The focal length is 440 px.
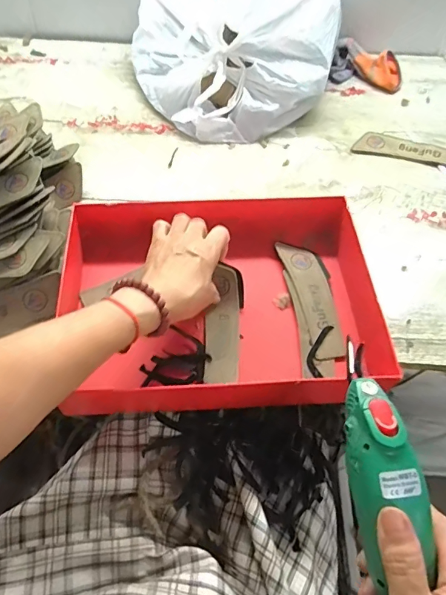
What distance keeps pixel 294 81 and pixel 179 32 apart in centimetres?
18.7

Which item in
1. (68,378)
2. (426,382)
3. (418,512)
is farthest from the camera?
(426,382)

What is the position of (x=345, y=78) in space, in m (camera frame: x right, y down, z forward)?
(0.212, -0.381, 0.780)

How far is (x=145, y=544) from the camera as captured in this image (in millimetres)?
401

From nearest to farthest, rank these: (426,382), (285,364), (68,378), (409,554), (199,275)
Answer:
(409,554), (68,378), (199,275), (285,364), (426,382)

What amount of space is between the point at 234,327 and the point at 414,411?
72.1 centimetres

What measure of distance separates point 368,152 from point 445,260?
21.1 cm

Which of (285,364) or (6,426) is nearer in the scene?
(6,426)

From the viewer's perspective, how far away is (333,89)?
2.510 feet

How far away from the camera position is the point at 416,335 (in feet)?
1.676

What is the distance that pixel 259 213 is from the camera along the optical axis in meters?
0.538

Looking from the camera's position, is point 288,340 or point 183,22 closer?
point 288,340

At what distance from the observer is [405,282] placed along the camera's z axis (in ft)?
1.804

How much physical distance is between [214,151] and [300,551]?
1.752 feet

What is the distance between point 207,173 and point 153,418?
0.371m

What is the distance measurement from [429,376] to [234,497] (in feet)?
2.641

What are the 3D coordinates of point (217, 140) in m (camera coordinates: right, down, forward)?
(-0.008, -0.240, 0.675)

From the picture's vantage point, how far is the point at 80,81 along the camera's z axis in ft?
2.432

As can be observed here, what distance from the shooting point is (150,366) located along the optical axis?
465 mm

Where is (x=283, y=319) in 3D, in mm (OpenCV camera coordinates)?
(68, 25, 504)

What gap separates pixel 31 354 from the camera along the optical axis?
1.005 feet

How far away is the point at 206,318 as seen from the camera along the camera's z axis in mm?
500

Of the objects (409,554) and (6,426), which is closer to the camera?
(409,554)
